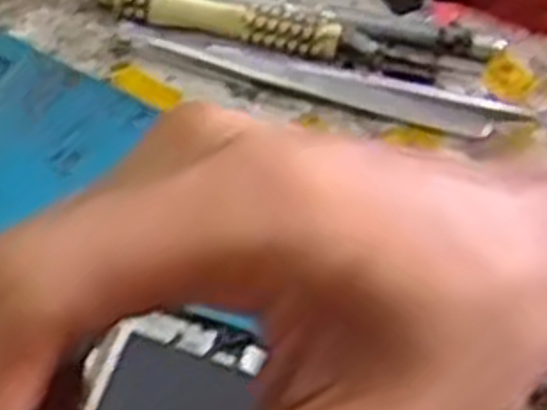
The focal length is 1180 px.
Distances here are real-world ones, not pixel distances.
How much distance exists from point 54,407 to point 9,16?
22.3cm

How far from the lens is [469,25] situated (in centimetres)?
40.4

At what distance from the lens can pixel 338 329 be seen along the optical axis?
0.186 meters

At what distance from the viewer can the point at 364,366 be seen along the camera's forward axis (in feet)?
0.621

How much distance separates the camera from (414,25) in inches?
15.95

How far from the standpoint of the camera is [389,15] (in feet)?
1.342

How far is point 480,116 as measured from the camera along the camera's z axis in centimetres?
38.8

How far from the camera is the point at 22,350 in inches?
6.26

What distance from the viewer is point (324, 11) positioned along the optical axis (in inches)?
15.80

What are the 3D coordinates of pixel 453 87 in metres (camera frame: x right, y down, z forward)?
(0.059, -0.039, 0.393)

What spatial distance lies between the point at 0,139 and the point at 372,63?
126mm

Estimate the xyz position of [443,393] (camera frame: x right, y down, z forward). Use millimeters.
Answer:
(28, 31, 198)

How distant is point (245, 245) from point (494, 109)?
0.235 meters

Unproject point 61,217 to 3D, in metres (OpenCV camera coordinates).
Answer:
(-0.030, 0.002, 0.164)

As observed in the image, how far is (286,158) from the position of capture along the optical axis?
177 millimetres
